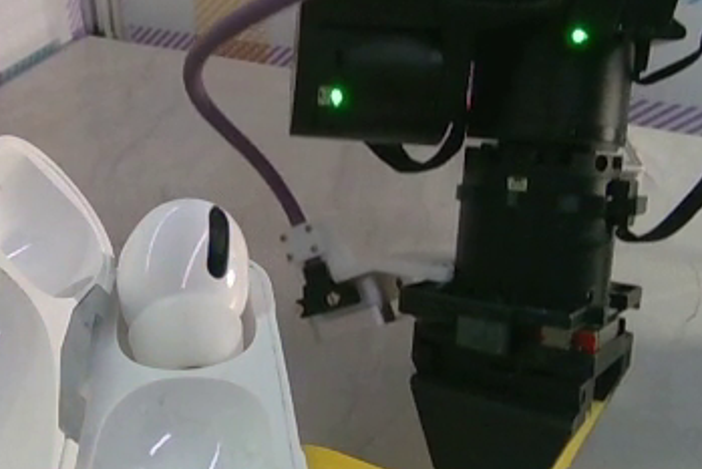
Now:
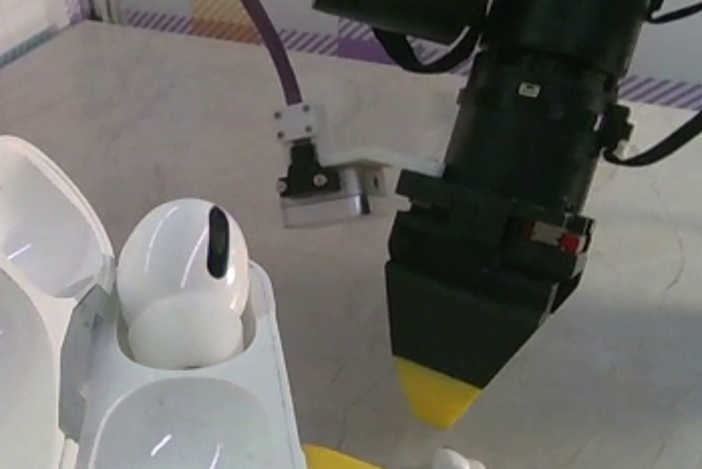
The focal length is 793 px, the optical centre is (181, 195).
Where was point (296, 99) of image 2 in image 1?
moved
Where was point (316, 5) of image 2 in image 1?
moved
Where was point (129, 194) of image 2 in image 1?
[135, 217]
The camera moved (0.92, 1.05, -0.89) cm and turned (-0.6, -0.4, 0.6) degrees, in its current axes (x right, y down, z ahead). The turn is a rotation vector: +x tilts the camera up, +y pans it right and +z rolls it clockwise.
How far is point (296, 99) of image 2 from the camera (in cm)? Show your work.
Same point in image 1: it moved, so can't triangulate
Depth ≈ 35.2 cm
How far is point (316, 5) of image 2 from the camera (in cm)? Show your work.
Same point in image 1: it moved, so can't triangulate
Depth ≈ 31.5 cm
